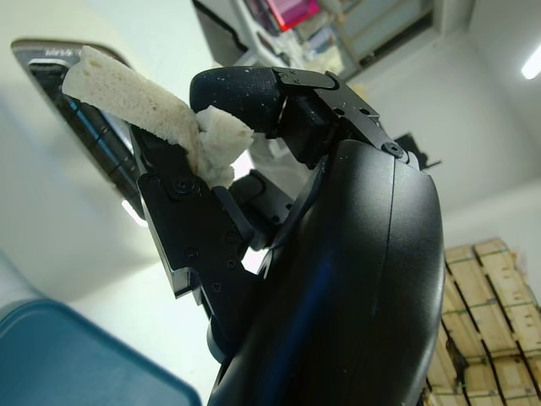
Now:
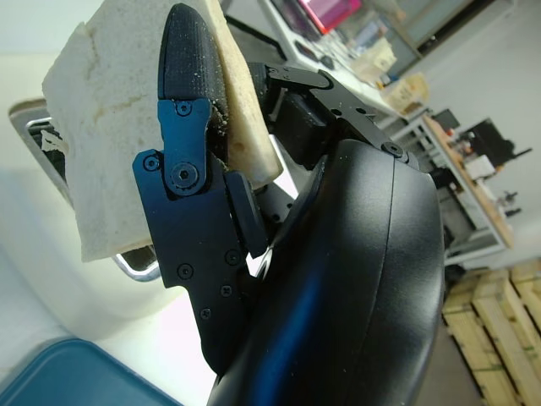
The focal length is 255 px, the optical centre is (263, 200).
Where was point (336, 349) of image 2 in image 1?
on the gripper
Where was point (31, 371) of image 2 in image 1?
[1, 332]
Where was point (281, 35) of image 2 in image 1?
[243, 24]
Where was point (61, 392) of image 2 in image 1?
[34, 354]
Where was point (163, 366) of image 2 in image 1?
[136, 329]
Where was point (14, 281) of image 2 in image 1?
out of view
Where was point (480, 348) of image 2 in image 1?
hidden
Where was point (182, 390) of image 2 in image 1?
[154, 351]
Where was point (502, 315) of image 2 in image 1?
hidden
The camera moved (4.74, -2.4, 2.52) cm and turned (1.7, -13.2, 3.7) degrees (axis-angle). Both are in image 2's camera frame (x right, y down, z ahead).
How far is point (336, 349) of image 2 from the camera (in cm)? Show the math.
Match in image 1: it moves with the camera, so can't triangulate
Depth by eye ≈ 4.9 cm
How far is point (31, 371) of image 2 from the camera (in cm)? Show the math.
Match in image 1: (1, 332)
Lens distortion: too large to triangulate
Depth by eye ≈ 21.7 cm
